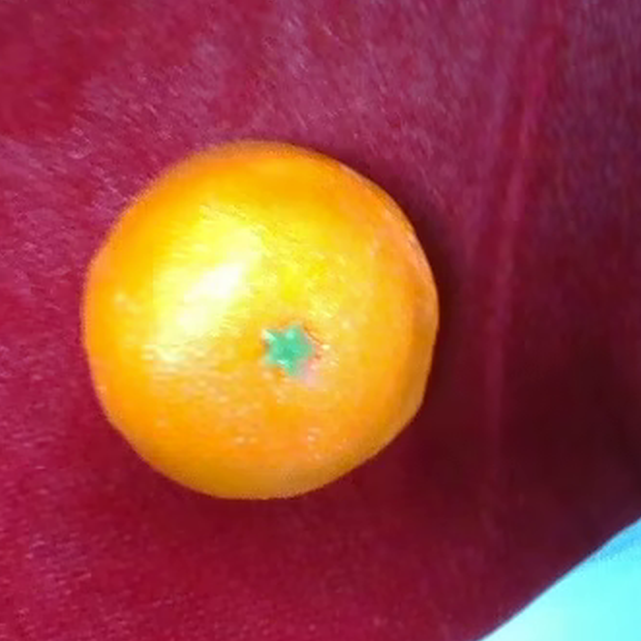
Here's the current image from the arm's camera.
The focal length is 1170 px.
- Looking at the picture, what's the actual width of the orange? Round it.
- ~7 cm
